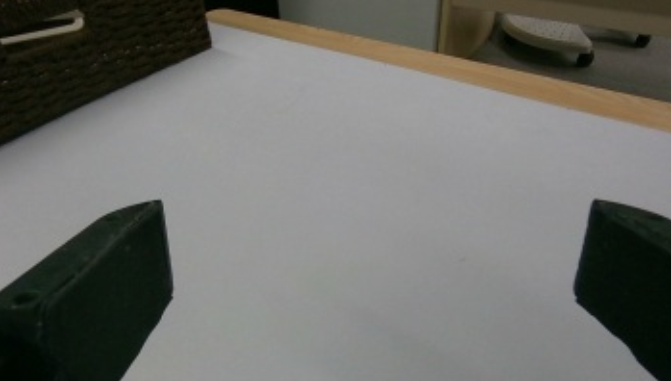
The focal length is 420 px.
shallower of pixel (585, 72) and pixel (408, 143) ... pixel (408, 143)
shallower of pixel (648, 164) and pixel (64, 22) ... pixel (648, 164)
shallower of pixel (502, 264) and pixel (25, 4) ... pixel (502, 264)
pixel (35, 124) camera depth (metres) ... 0.418
